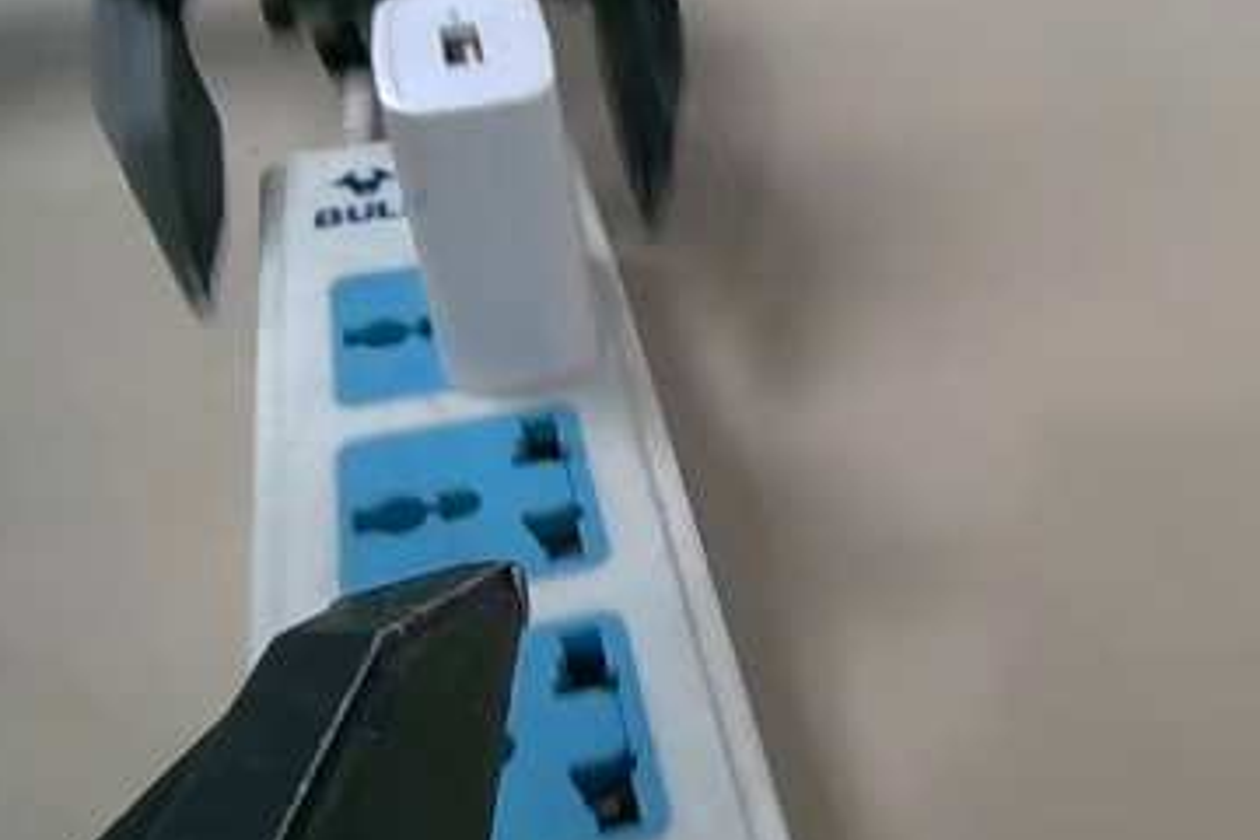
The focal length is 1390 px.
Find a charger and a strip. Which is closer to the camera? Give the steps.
Charger: pixel (491, 190), depth ≈ 17.8 cm
Strip: pixel (544, 719), depth ≈ 15.7 cm
Depths: 15.7 < 17.8
Closer to the camera: strip
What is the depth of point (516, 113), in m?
0.173
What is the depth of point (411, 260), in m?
0.221
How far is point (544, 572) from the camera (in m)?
0.175
